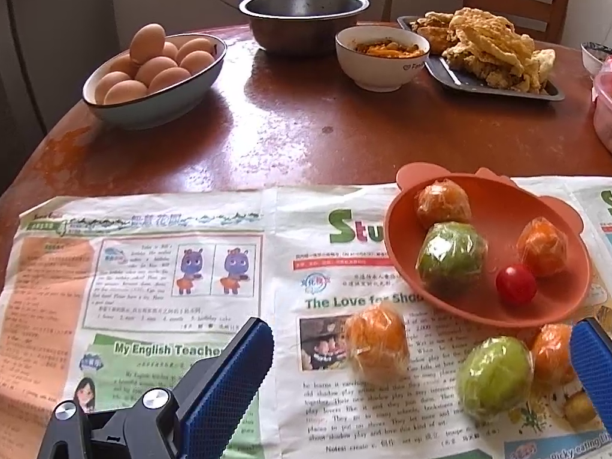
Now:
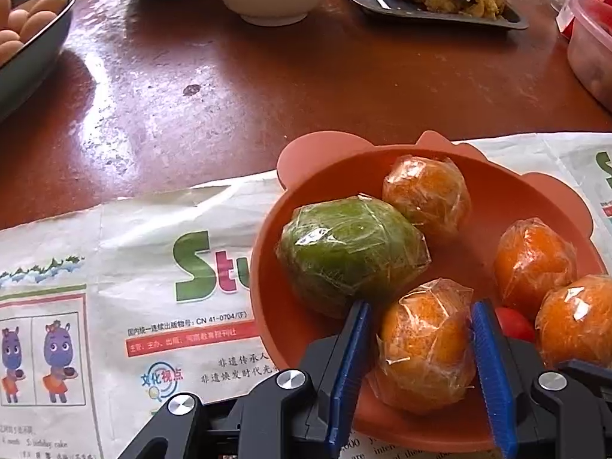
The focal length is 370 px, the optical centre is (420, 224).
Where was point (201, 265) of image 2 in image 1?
[346, 227]
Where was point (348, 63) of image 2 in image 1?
[432, 123]
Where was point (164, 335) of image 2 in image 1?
[321, 259]
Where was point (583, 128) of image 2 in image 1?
[596, 174]
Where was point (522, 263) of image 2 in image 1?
[532, 239]
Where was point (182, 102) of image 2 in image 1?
[322, 137]
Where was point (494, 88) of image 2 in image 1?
[532, 146]
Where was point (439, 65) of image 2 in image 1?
[494, 128]
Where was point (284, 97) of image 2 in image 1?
[392, 142]
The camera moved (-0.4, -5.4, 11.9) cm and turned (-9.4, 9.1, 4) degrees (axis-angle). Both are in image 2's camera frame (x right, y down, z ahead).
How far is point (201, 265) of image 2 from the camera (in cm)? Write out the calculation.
Match in image 1: (346, 227)
Lens distortion: too large to triangulate
Estimated depth ≈ 13.7 cm
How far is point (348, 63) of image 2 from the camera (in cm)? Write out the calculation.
Match in image 1: (432, 123)
Lens distortion: too large to triangulate
Estimated depth ≈ 25.3 cm
